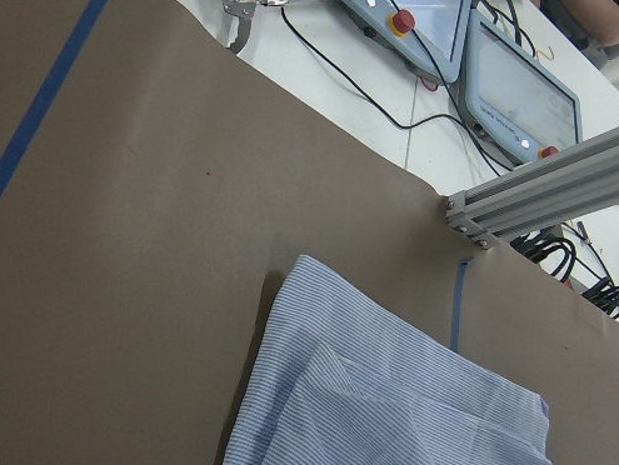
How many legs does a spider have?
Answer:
A spider has eight legs.
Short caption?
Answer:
Striped fabric on a brown table
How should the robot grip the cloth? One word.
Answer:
Gently
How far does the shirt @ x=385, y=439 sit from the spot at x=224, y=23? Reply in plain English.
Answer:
Approximately 44.8 cm.
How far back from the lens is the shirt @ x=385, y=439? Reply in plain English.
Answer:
44.0 cm from the camera.
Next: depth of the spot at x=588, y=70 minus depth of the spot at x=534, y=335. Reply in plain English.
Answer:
By about 61.1 cm.
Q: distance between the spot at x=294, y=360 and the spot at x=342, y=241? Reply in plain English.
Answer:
Just about 11.6 cm.
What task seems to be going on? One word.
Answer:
Folding
